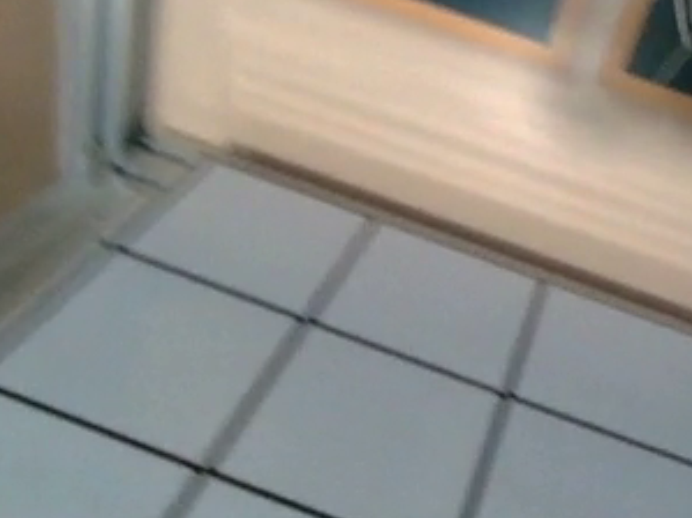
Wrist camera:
Operator: How far from the surface at (267, 139) is the surface at (93, 297) (inches)?
Robot: Around 6.6 inches.
Operator: What depth does the camera see the surface at (267, 139) at (inches)?
Robot: Around 21.9 inches.
Operator: Could you check which is nearer to the camera, the surface at (174, 491) or the surface at (644, 109)?
Robot: Should be the surface at (174, 491).
